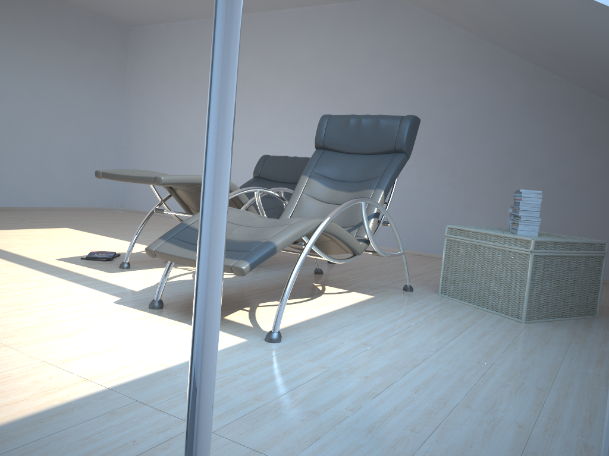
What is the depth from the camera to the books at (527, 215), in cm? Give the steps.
Edge pixels: (526, 189), (526, 236)
True span across the view ≈ 30.5 cm
Span in pixels = 236 − 189 = 47 px
Focal length ≈ 530 px
Depth = focal length × true span ÷ span in pixels = 530 × 30.5 ÷ 47 = 343.9 cm
